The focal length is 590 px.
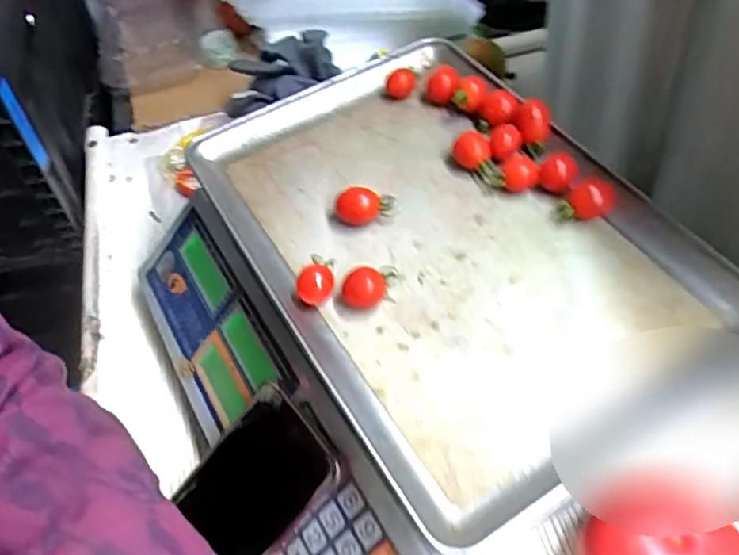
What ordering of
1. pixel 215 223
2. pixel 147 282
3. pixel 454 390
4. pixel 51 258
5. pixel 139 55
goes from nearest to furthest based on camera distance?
pixel 454 390
pixel 215 223
pixel 147 282
pixel 51 258
pixel 139 55

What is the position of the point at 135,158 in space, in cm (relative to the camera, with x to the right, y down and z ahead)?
(-25.0, -12.7, 63.0)

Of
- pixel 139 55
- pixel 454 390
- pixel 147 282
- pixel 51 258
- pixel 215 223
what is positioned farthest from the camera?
pixel 139 55

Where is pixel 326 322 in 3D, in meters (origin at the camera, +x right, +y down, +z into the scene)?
(-0.025, 0.027, 0.352)

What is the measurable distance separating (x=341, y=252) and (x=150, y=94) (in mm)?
447

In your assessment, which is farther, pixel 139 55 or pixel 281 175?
pixel 139 55

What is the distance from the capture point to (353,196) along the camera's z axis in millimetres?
384

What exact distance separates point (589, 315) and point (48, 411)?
0.290 m

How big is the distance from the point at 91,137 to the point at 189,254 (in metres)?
0.267

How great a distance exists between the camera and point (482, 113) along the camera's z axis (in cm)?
43.3

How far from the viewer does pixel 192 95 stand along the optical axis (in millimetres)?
682

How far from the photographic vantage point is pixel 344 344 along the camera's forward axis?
13.44 inches

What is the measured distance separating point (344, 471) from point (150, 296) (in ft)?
0.785

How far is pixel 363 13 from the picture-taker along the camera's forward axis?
0.626 metres

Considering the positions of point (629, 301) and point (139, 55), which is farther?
point (139, 55)

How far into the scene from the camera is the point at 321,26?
0.640 metres

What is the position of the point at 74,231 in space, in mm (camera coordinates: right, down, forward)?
(-270, -42, 540)

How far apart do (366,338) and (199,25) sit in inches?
22.86

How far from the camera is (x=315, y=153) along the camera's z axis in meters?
0.431

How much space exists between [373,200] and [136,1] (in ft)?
1.788

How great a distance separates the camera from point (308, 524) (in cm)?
33.7

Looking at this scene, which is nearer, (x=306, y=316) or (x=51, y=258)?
(x=306, y=316)

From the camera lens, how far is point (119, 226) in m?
0.574
